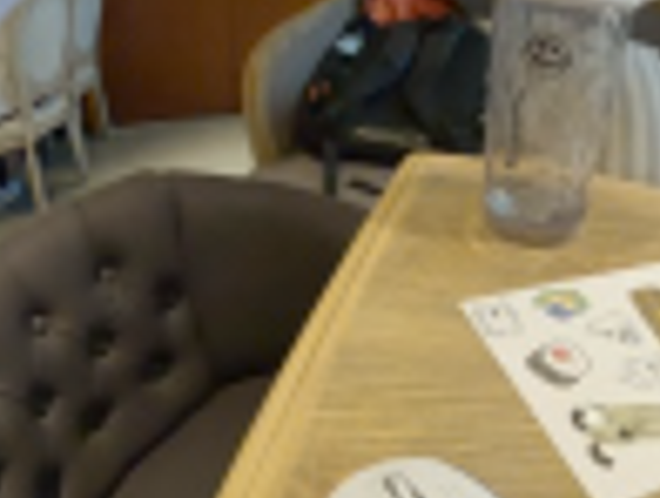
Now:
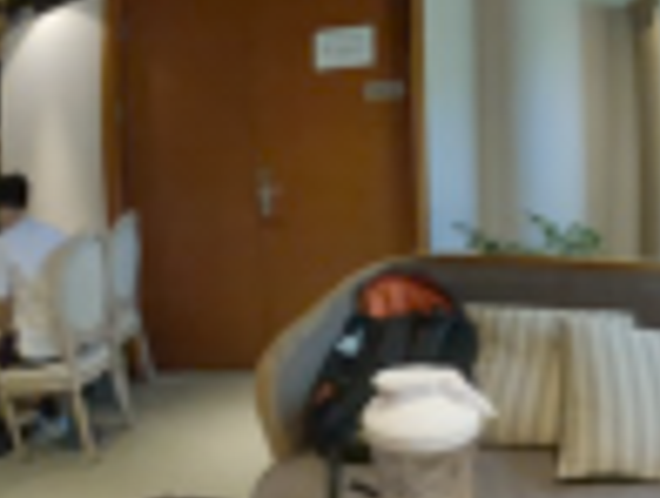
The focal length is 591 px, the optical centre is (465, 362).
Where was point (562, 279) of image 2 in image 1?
hidden
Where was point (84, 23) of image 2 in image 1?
out of view
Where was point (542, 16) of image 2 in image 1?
out of view
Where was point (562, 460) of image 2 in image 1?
hidden
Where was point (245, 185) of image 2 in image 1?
out of view
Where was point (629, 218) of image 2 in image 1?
out of view
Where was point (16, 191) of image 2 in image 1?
out of view
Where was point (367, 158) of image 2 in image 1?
out of view
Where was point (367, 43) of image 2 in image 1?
out of view
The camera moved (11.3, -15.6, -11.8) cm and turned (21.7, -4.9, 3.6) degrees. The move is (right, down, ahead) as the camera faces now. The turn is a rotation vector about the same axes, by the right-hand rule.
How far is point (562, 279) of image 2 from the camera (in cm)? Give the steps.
Same point in image 1: hidden, so can't triangulate
Estimated depth ≈ 152.9 cm
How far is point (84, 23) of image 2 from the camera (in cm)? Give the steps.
Same point in image 1: out of view, so can't triangulate
Estimated depth ≈ 263.0 cm
